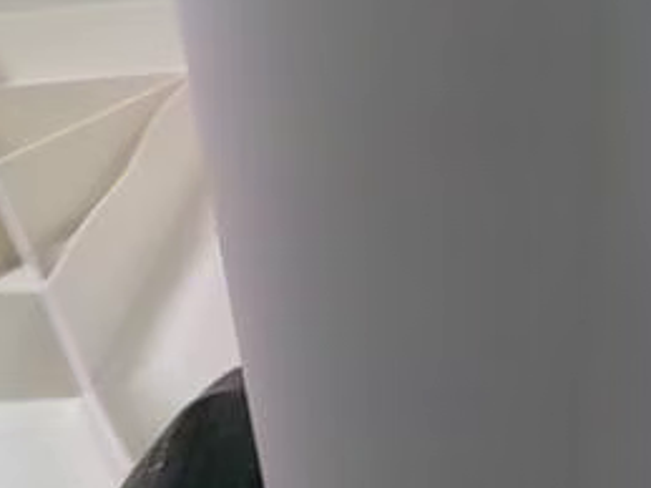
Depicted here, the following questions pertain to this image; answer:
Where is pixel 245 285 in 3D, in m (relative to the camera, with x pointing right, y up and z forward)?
(-0.004, -0.002, 0.059)

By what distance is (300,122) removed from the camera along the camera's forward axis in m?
0.05

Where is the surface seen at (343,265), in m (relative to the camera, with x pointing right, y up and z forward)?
(0.001, -0.001, 0.053)

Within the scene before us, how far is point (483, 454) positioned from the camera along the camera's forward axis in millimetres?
52

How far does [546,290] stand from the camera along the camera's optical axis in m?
0.05

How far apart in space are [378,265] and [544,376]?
0.033 feet

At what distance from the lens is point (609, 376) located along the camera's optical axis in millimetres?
50

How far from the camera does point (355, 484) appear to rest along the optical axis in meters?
0.06

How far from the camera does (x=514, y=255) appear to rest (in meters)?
0.05

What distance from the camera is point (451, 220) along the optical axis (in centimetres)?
5.0

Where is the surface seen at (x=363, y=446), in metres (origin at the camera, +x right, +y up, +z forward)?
(0.002, -0.011, 0.055)

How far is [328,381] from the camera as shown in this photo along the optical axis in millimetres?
55

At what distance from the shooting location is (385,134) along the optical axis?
1.98 inches
